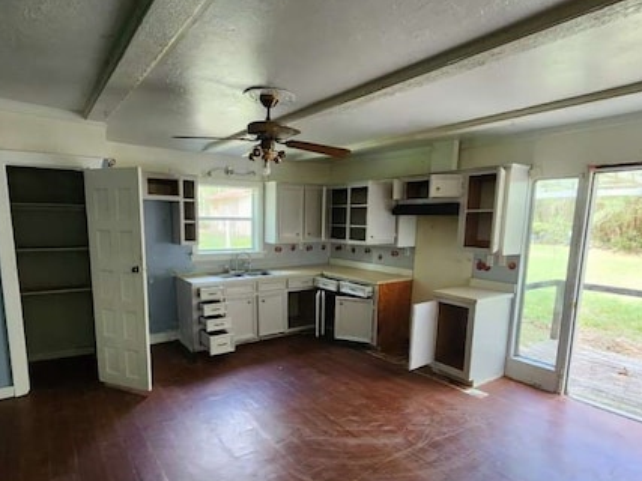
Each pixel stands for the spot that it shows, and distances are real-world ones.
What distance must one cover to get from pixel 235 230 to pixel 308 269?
1.12m

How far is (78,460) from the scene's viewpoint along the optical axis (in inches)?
88.0

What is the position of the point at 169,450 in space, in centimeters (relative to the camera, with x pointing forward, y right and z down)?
(240, -101, 140)

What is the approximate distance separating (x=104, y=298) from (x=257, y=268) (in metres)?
2.18

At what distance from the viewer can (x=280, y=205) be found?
5115 millimetres

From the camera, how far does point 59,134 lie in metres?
3.23

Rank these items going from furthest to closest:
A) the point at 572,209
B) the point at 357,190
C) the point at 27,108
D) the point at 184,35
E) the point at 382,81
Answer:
the point at 357,190 > the point at 572,209 > the point at 27,108 > the point at 382,81 > the point at 184,35

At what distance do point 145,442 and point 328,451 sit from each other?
4.13ft

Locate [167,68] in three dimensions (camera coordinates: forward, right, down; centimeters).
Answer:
(229, -89, -97)

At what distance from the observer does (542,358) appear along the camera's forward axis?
3735 millimetres

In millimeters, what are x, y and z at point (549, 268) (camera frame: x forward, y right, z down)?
(3739, 2051, 280)

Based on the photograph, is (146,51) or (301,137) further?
(301,137)

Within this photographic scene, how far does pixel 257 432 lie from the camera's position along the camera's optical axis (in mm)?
2670

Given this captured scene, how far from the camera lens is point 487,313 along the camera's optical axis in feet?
12.0

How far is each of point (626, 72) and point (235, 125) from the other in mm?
2745

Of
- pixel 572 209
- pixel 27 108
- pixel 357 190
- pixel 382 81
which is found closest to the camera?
pixel 382 81

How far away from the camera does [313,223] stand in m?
5.45

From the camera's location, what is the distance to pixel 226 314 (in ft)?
13.8

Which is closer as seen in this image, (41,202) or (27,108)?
(27,108)

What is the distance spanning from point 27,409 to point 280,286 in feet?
9.10

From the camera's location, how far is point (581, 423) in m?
3.03

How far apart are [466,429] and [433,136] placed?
2.66 metres

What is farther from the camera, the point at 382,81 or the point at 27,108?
the point at 27,108
